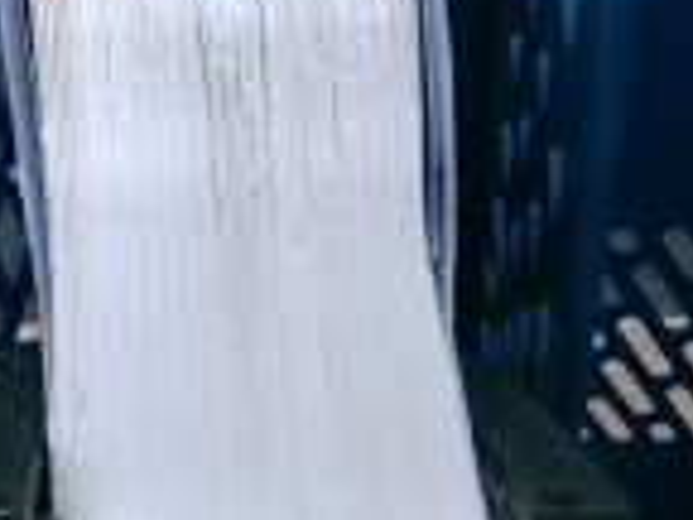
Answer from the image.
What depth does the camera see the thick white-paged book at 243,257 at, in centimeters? About 9.8 centimeters.
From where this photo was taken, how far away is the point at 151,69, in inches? It's about 4.4 inches away.
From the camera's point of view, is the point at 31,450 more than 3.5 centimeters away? Yes.
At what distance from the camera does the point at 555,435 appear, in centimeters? Roughly 9.0 centimeters.
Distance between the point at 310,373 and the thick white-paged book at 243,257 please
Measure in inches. About 0.5 inches apart.
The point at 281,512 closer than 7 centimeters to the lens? No.
